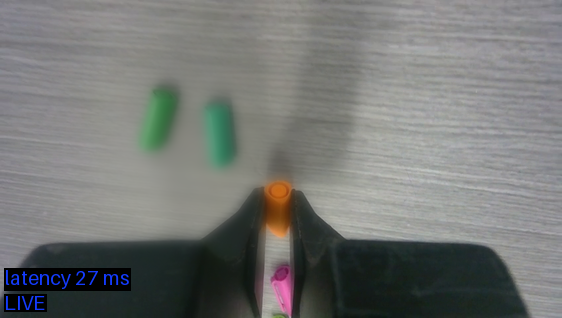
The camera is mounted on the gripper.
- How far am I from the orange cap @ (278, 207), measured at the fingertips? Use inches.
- 0.7in from the fingertips.
